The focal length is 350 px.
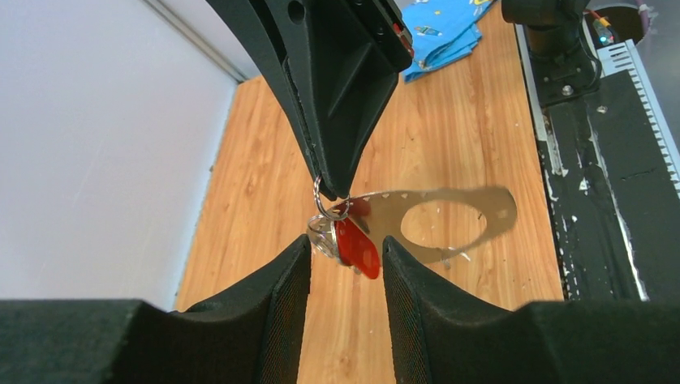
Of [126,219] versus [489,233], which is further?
[126,219]

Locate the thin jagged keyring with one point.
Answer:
(491, 215)

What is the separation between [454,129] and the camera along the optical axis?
54.5 cm

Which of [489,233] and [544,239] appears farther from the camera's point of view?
[489,233]

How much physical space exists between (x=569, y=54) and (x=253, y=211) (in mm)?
600

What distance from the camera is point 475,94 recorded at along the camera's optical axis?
55.2 centimetres

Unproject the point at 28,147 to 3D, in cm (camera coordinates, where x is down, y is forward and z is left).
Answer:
(-7.7, 60.1, 53.3)

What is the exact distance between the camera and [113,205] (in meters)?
0.696

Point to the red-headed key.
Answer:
(357, 249)

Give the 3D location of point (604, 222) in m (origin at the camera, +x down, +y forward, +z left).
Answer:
(0.034, 0.384, -0.296)

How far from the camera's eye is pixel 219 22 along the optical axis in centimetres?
88.6

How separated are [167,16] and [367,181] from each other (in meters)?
0.677

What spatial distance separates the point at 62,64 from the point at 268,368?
0.828m

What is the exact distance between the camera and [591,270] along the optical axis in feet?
1.220

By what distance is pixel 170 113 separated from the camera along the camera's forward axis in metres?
0.837

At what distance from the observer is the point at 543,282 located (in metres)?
0.392

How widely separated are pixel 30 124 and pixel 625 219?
2.923 feet

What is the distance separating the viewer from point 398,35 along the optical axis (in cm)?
17.7

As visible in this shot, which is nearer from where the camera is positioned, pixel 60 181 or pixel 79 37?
pixel 60 181
